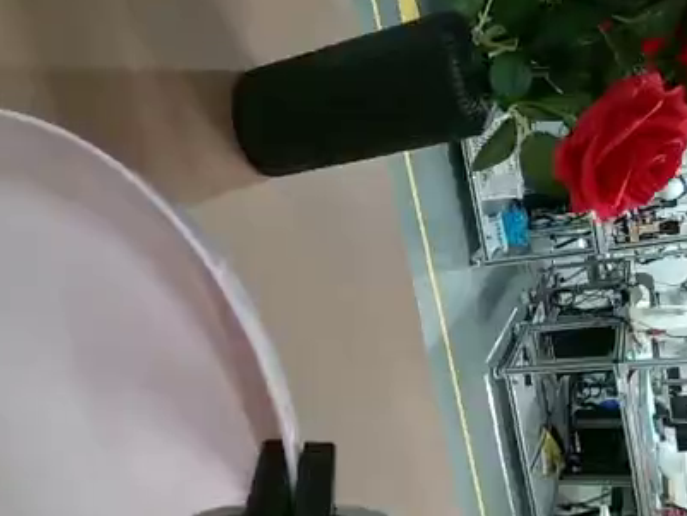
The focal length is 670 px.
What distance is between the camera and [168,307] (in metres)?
0.167

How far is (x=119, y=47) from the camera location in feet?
1.404

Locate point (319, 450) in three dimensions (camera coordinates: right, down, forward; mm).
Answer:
(-5, 42, 146)

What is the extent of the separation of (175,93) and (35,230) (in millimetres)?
326

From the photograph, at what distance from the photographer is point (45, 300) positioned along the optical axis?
0.587 ft

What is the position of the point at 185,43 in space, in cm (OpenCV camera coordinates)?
(-11.9, -16.1, 49.2)

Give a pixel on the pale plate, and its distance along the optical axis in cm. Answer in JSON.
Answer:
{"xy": [31, 355], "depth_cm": 18.6}

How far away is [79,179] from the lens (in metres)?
0.157

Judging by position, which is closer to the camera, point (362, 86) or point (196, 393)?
point (196, 393)

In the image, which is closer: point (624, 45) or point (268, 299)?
point (624, 45)

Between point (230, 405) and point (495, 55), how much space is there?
37.9cm

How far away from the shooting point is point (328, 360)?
62.7 cm

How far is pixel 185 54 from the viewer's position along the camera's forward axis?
0.491 meters

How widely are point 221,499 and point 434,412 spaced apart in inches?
27.97

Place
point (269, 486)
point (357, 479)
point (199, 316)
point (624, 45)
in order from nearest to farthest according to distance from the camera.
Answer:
point (269, 486), point (199, 316), point (624, 45), point (357, 479)

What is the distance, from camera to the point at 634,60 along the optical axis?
17.46 inches

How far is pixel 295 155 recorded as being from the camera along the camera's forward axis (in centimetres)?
53.3

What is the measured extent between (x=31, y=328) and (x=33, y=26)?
25.4 cm
